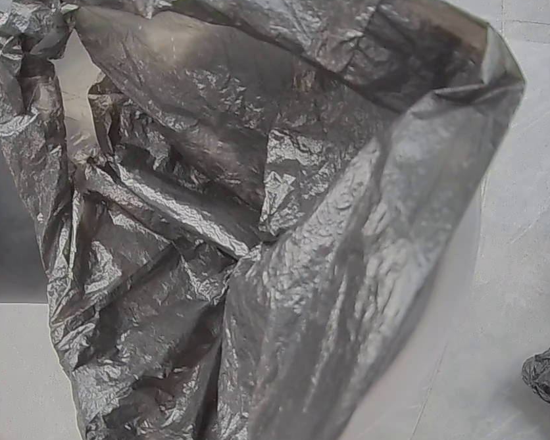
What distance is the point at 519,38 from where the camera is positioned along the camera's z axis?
309 mm

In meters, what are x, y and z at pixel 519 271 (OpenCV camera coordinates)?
(0.223, 0.038, 0.275)

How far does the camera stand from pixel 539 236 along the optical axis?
0.272 meters

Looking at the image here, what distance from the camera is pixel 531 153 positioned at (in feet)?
0.947

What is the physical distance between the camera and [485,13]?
332 millimetres

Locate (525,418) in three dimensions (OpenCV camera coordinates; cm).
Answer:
(23.4, 16.7, 23.8)

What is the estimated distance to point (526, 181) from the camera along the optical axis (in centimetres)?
28.6

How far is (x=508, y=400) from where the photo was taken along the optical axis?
251 mm

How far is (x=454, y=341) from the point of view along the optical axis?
0.292m

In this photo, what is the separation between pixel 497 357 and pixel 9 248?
543 millimetres

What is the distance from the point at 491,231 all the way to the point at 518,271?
0.044 m

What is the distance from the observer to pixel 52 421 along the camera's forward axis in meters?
0.680

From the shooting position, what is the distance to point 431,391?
28.9 centimetres

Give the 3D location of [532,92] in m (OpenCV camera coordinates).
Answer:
(0.255, -0.136, 0.296)
